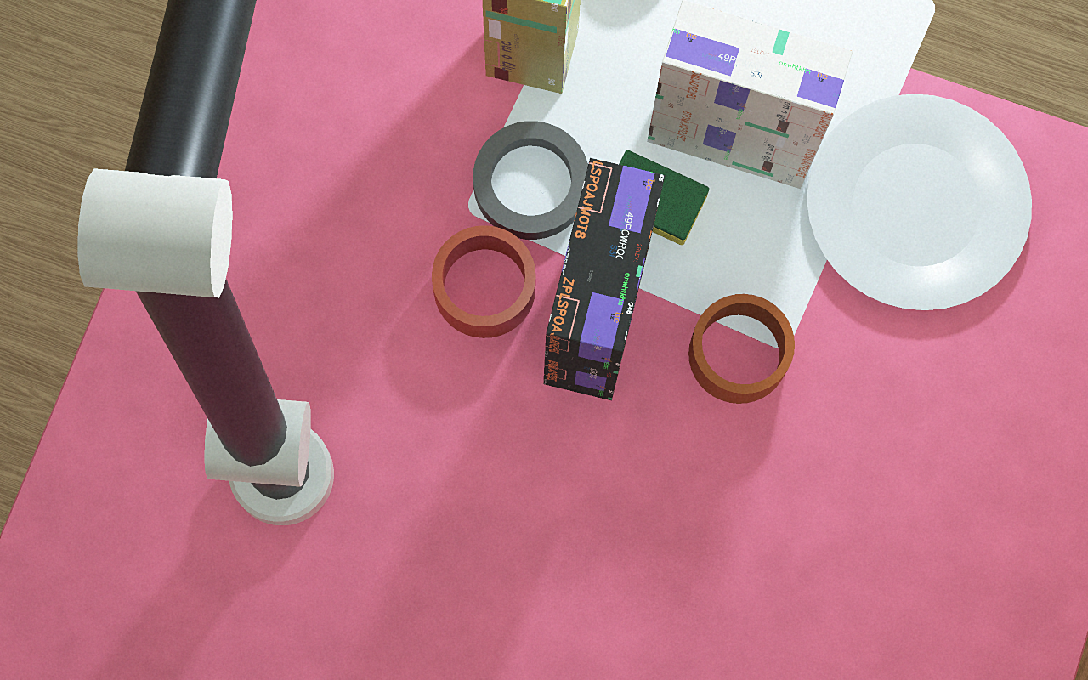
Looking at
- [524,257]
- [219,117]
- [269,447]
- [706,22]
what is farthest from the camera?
[524,257]

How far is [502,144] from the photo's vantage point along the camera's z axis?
195.5 centimetres

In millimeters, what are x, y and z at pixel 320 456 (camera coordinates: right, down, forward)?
(-202, 106, 1877)

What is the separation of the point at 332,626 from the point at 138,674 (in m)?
0.178

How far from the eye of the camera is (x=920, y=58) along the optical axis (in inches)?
113.41

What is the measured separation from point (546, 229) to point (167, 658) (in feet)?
1.712

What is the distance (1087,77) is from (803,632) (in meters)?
1.286

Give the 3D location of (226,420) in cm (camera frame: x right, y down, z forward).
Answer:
(-23.7, 6.0, 155.0)

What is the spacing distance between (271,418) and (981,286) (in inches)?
27.93

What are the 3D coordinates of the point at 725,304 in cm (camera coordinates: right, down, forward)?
(16.6, -3.2, 189.8)

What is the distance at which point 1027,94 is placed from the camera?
2870 mm

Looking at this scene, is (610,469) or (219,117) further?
(610,469)

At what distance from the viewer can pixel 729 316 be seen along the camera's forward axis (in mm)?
1945

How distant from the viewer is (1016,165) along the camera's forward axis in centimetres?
196.4

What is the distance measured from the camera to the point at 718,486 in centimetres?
191.0

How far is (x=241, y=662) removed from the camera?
187.0cm

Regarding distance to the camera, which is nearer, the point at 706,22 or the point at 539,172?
the point at 706,22

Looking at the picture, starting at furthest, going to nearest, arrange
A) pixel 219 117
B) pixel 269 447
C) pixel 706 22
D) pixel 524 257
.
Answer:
pixel 524 257, pixel 706 22, pixel 269 447, pixel 219 117

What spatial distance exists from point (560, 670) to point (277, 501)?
0.297m

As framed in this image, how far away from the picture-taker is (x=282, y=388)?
1926 mm

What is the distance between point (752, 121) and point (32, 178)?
4.346 ft

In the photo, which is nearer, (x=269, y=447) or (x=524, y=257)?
(x=269, y=447)

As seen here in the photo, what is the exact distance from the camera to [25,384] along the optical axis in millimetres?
2766
